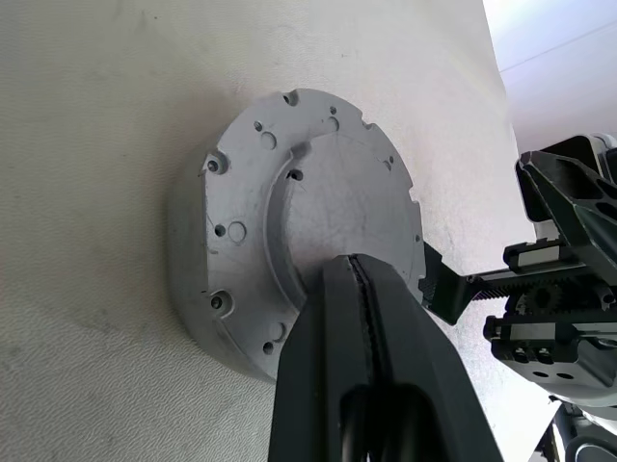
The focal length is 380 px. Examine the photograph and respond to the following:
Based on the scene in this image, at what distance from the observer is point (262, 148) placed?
107mm

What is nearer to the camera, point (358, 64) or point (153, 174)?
point (153, 174)

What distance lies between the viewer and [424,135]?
0.873ft

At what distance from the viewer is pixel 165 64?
123mm

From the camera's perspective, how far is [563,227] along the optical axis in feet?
0.356

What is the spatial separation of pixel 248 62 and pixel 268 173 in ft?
0.231

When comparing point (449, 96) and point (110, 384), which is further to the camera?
point (449, 96)

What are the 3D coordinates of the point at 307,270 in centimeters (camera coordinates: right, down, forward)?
(0.0, 1.0, 10.5)

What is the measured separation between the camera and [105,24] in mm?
111

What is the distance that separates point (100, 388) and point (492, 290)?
6.75 inches

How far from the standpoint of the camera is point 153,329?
11.0 centimetres

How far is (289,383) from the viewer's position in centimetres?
6.1

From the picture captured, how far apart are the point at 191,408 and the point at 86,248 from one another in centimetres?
5.5

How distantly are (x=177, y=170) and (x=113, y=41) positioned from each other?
42mm

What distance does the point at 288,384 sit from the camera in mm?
61

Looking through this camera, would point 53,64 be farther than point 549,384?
No

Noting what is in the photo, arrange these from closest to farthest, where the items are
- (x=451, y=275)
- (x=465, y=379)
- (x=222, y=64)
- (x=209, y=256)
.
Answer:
(x=465, y=379), (x=209, y=256), (x=222, y=64), (x=451, y=275)

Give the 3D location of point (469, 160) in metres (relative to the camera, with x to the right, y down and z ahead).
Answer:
(0.137, -0.062, 0.325)

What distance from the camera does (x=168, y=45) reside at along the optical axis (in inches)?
4.94

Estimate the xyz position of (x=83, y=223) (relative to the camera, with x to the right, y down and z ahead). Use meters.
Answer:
(-0.059, -0.002, 0.098)

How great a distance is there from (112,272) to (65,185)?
0.026 m

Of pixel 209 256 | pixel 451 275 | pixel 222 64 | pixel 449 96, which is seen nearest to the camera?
pixel 209 256

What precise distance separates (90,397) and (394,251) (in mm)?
99
